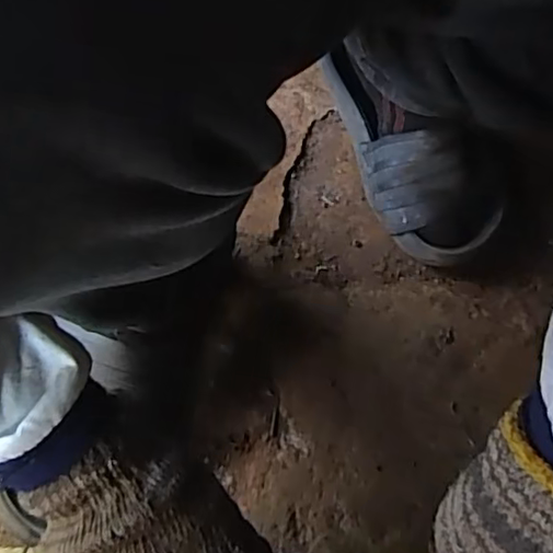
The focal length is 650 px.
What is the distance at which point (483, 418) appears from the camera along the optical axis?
46.4cm

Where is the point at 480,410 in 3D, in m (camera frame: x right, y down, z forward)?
(0.140, 0.090, 0.466)

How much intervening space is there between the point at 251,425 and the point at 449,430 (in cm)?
13.6

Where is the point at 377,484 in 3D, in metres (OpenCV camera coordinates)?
(0.065, 0.135, 0.444)

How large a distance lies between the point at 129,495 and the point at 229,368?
0.195 metres

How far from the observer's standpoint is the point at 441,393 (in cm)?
47.4

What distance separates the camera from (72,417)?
0.983 feet

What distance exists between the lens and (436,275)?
53.4cm

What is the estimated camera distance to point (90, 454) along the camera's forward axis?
0.305 metres

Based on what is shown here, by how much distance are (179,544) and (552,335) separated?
0.184m

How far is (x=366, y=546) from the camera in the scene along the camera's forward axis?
42.6 cm

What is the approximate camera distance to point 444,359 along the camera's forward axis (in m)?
0.488

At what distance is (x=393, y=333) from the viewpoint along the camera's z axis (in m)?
0.501

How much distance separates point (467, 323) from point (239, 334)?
0.568 ft

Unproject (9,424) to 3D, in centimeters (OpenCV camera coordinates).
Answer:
(-11.9, 6.4, 28.9)

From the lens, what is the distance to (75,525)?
1.009ft

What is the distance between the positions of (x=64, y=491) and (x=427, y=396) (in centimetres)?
26.5
